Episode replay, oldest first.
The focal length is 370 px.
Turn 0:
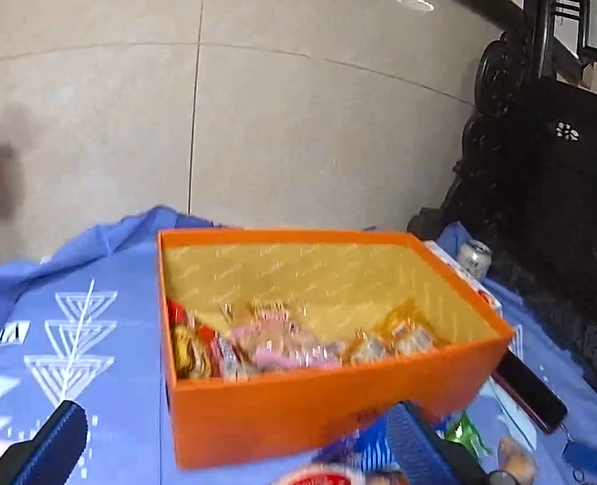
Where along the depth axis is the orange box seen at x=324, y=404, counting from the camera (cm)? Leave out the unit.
25.3
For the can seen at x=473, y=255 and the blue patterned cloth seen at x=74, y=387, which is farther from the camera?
can
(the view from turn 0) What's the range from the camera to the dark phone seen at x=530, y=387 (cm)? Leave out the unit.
42.1
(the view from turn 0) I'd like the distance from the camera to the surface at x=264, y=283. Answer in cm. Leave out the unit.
45.1
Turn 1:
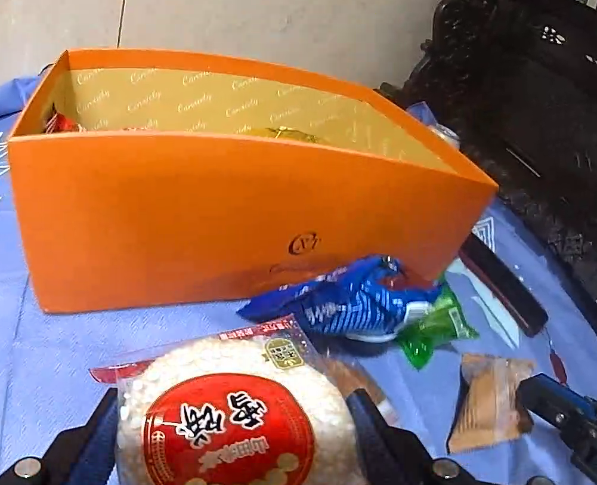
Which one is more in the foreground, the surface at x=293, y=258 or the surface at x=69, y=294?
surface at x=69, y=294
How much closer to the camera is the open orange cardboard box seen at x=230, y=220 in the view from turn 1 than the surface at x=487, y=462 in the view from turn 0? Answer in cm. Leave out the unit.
11.4
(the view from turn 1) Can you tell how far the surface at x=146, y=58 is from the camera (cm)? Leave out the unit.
29.8
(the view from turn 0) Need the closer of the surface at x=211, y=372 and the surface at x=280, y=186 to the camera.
surface at x=211, y=372
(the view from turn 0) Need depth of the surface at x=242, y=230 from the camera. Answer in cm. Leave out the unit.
40.9
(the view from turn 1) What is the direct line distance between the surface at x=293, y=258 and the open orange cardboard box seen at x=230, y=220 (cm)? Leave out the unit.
5.7
